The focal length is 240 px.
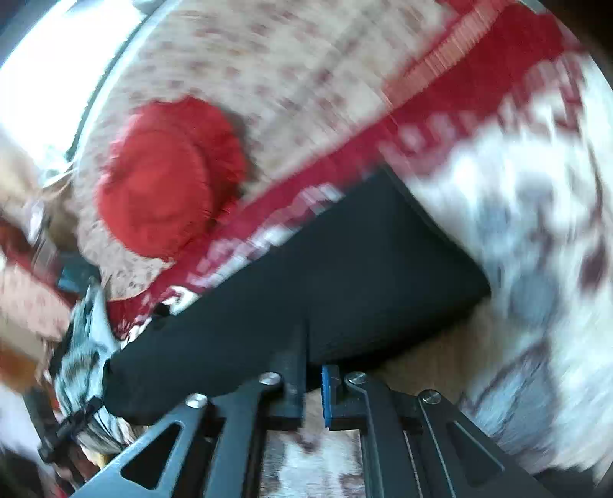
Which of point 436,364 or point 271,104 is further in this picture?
point 271,104

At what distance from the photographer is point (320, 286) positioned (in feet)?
0.449

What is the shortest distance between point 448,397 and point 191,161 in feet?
1.470

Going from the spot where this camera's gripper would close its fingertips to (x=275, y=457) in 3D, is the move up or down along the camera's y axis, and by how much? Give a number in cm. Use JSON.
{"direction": "down", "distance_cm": 10.2}

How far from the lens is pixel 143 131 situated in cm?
27.9

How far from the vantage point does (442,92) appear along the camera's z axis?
0.165 m

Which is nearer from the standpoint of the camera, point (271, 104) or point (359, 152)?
point (359, 152)

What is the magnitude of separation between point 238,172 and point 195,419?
1.370ft

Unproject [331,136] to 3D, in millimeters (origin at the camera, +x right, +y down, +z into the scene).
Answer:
(41, -241, 370)

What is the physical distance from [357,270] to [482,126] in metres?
0.175

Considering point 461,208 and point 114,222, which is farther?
point 114,222

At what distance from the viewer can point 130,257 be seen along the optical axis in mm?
625

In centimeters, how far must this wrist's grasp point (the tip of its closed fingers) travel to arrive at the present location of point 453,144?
18.9

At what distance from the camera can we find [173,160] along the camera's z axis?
12.92 inches

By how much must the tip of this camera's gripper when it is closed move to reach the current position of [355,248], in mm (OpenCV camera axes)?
(27, -50, 7)

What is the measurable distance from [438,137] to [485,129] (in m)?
0.047

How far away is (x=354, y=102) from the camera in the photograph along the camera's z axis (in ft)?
1.064

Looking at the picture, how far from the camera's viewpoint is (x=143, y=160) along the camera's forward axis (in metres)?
0.315

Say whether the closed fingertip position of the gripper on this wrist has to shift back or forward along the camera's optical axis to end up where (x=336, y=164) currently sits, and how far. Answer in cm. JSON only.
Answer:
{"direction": "forward", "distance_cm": 11.0}

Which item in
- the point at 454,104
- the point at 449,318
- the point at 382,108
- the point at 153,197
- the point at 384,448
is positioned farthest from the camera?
the point at 153,197

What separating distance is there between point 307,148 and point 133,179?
34.3 cm

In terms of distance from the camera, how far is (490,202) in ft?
0.368

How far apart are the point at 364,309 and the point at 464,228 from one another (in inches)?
3.34

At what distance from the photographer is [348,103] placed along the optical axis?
32.8cm

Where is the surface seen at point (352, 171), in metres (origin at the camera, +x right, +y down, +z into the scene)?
(0.043, -0.099, 0.215)

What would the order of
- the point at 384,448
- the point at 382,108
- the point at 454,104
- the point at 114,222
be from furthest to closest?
the point at 114,222 → the point at 382,108 → the point at 454,104 → the point at 384,448

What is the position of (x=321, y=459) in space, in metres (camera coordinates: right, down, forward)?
(0.008, 0.122, 0.118)
